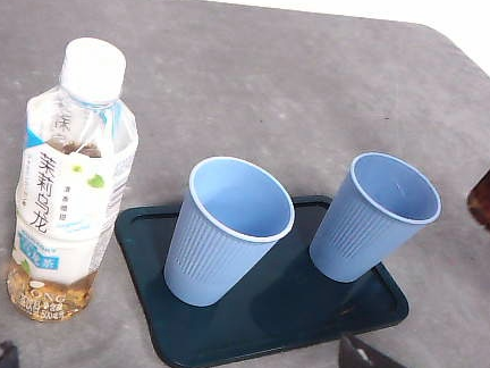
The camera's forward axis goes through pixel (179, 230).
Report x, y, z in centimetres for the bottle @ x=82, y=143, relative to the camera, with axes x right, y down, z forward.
(-5.1, -4.5, 26.7)
